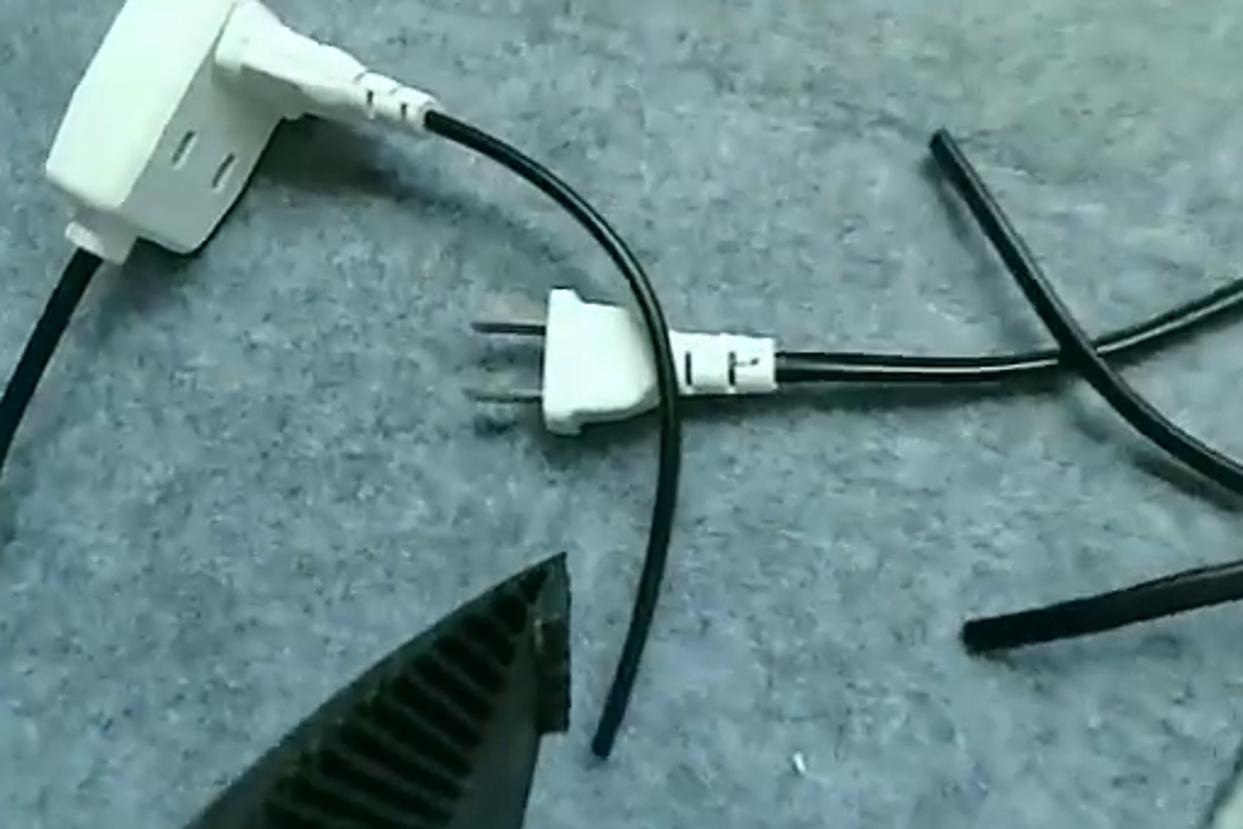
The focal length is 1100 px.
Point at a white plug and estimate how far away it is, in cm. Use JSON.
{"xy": [195, 76], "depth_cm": 19.4}
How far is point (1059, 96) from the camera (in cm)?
18.8
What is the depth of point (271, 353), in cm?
21.1
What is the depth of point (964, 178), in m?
0.183
